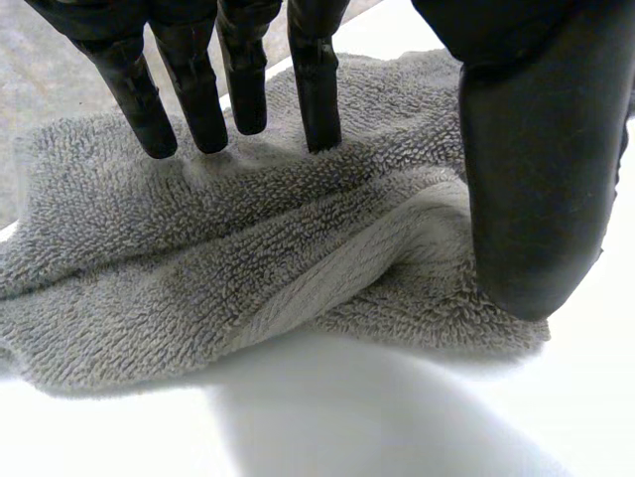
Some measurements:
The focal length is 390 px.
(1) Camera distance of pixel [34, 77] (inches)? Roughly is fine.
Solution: 20 inches
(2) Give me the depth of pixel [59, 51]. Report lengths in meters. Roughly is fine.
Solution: 0.51 meters
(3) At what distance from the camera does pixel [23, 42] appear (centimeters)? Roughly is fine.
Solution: 49 centimeters
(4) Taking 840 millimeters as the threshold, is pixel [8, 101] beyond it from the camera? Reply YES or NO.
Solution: NO
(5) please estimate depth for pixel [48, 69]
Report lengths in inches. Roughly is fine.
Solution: 20 inches
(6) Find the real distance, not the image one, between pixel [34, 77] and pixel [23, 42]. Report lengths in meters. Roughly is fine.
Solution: 0.04 meters
